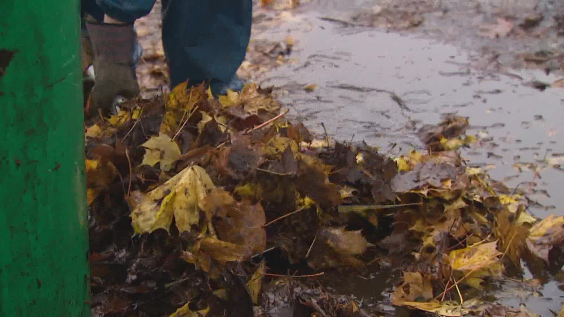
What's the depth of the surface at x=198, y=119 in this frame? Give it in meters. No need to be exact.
roughly 1.7 m
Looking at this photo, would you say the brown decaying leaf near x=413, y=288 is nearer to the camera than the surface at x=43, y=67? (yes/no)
no
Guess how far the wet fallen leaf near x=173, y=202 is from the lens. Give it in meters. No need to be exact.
roughly 1.4 m
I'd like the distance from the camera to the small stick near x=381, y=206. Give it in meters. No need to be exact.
roughly 1.6 m
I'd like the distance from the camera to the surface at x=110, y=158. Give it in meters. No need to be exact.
roughly 1.5 m
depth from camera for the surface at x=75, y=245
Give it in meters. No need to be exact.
roughly 1.2 m
